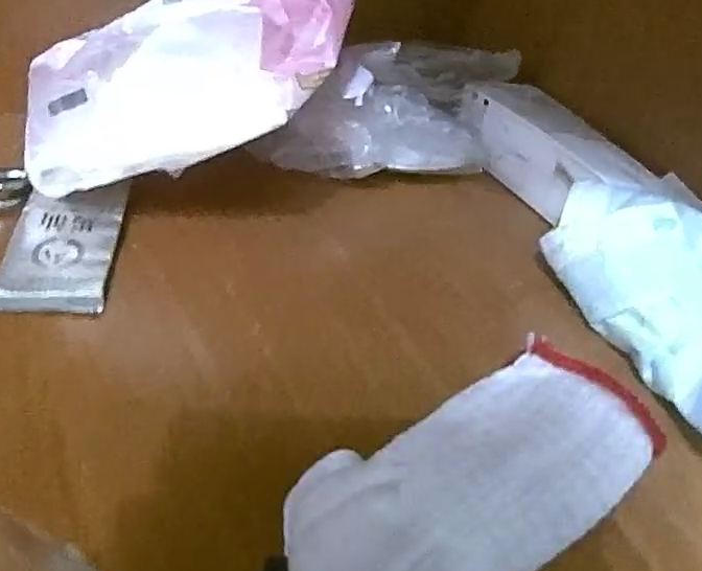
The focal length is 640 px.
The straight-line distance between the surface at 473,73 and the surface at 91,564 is 30.7 centimeters.
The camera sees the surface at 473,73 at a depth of 33.9 centimeters.
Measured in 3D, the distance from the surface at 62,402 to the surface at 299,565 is 8.7 centimeters.
